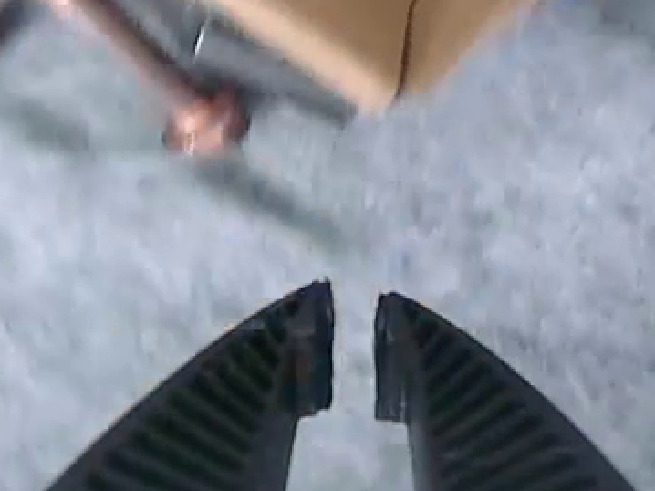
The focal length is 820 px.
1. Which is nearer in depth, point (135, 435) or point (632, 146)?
point (135, 435)
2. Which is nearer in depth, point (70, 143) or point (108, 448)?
point (108, 448)
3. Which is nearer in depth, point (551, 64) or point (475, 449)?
point (475, 449)
